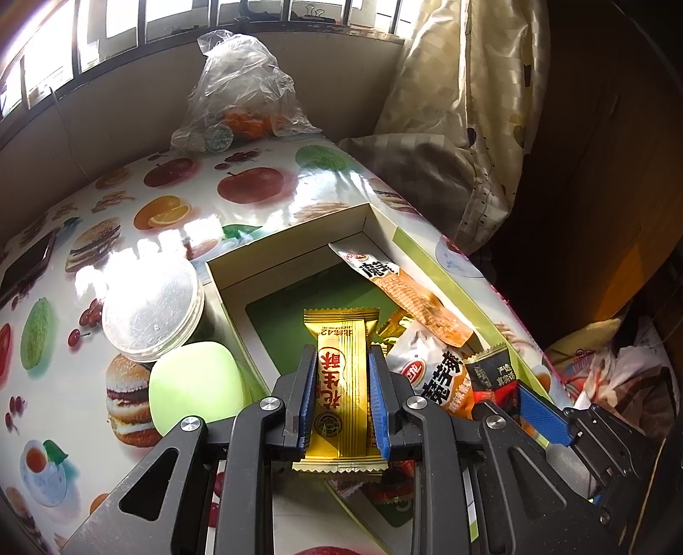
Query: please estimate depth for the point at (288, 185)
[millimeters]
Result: 292 mm
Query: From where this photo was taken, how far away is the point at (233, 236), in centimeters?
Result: 23.4 cm
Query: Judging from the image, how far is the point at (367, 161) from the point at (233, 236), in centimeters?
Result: 41.4 cm
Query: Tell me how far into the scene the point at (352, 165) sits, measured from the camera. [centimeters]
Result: 33.4 cm
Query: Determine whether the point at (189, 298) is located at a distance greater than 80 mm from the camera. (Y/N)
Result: Y
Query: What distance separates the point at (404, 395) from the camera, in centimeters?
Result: 8.6 cm
